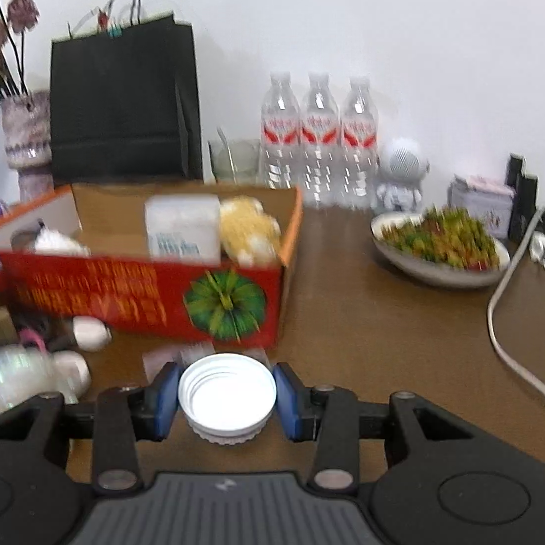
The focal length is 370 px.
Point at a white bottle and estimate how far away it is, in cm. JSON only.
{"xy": [279, 169], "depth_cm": 58.4}
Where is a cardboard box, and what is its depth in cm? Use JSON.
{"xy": [122, 287], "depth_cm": 27.0}
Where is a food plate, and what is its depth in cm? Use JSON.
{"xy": [436, 274], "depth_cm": 32.2}
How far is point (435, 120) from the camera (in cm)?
51.2
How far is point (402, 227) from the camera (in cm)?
40.4
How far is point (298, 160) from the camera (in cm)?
56.9
